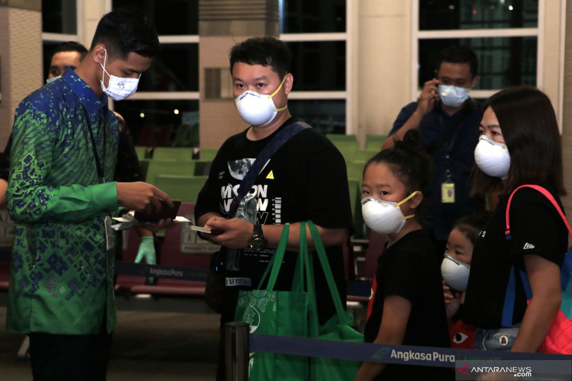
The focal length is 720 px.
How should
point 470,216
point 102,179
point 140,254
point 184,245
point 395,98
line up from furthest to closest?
point 395,98
point 184,245
point 140,254
point 470,216
point 102,179

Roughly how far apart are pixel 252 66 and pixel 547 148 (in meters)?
1.05

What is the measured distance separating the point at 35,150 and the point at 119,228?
383 millimetres

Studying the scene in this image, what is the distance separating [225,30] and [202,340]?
5.14 m

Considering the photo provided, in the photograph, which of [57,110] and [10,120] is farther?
[10,120]

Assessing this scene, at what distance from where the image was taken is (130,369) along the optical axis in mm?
4664

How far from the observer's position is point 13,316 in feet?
7.44

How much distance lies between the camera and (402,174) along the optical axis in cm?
256

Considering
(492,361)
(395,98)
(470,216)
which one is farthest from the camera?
(395,98)

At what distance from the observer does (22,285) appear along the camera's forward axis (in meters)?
2.22

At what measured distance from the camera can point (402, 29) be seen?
1443cm

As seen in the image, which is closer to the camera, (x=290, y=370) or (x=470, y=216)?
(x=290, y=370)

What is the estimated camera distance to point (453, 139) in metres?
4.13

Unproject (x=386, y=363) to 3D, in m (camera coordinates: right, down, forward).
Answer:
(0.32, 0.55, 2.32)

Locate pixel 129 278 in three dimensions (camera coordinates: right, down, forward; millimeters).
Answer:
(-1107, 624, 5125)

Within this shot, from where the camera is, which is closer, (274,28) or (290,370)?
(290,370)

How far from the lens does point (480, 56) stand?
14.6m

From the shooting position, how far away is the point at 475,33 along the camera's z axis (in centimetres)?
1441

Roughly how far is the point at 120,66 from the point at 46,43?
13.6m

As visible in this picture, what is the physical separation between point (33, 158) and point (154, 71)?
45.3ft

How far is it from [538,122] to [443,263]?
1000mm

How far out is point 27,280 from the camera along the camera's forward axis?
2209 millimetres

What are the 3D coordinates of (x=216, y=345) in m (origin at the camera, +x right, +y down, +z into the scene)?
(-0.51, 1.14, 5.32)
